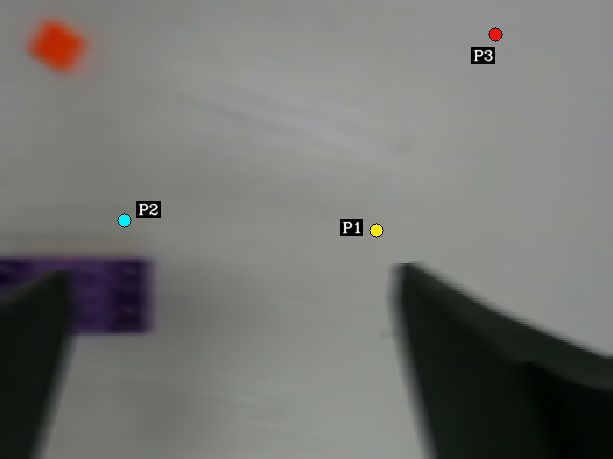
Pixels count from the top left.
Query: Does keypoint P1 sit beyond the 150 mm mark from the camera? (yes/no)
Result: yes
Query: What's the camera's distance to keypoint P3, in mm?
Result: about 267 mm
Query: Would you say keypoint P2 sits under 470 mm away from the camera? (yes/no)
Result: yes
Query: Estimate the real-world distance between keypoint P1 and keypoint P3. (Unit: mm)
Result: about 109 mm
